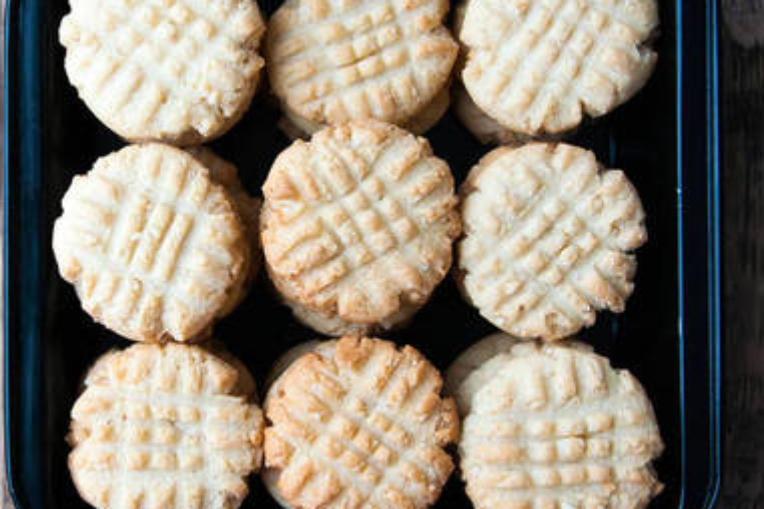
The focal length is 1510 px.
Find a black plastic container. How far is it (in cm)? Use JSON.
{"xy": [442, 327], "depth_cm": 44.8}
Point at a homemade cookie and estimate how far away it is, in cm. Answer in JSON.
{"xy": [163, 41], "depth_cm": 41.8}
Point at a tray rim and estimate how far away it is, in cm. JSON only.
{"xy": [714, 241], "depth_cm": 40.8}
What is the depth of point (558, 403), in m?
0.415
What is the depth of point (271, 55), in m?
0.428
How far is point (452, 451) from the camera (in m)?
0.423
